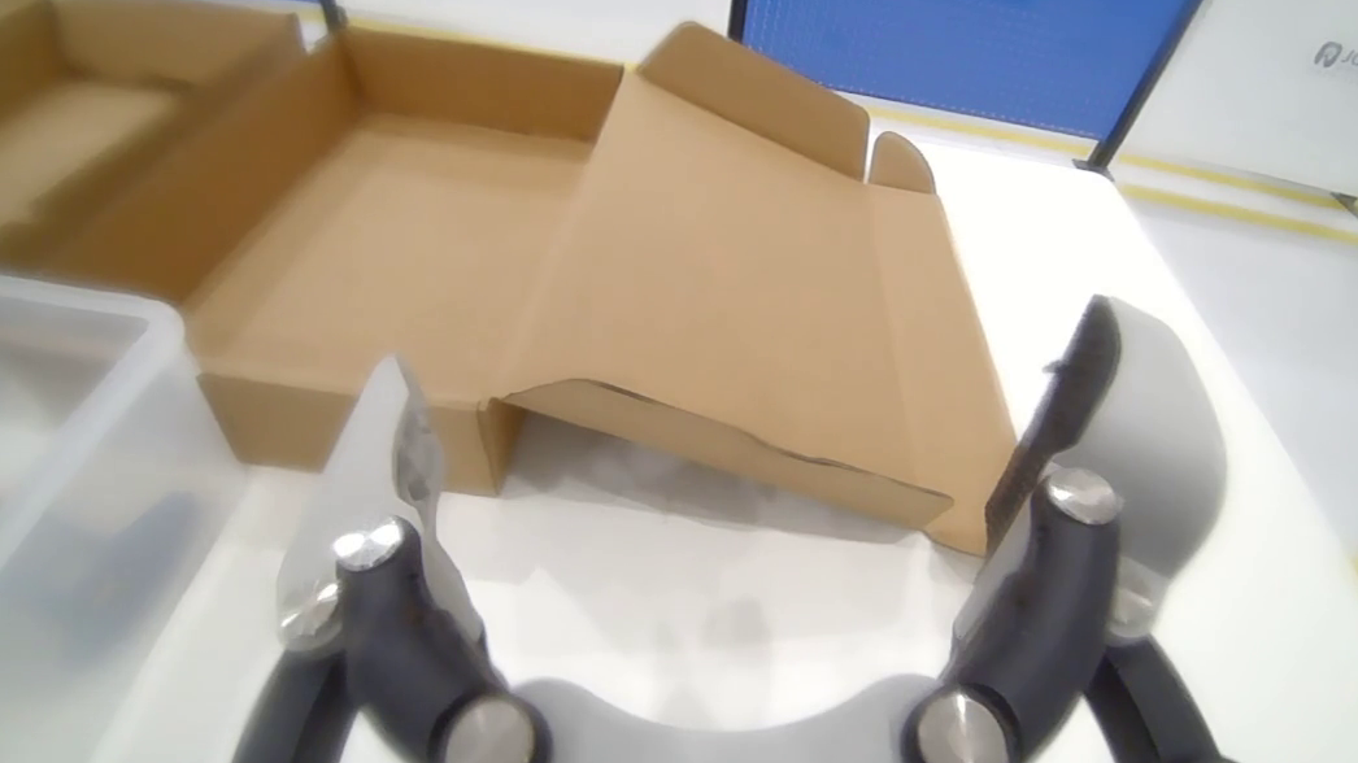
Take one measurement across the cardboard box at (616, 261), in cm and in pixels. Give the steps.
Real span ≈ 49.0 cm
Endpoints: (116, 201), (972, 305)
Span in pixels = √((972 - 116)² + (305 - 201)²) = 862 px
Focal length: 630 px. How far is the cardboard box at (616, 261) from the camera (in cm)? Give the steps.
Distance from the camera = focal length × real span / span in pixels = 630 × 49.0 / 862 = 35.8 cm
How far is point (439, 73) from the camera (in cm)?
47.2
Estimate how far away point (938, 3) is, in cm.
215.4
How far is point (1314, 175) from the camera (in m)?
2.595
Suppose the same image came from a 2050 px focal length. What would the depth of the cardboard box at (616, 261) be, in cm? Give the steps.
Distance from the camera = focal length × real span / span in pixels = 2050 × 49.0 / 862 = 116.5 cm
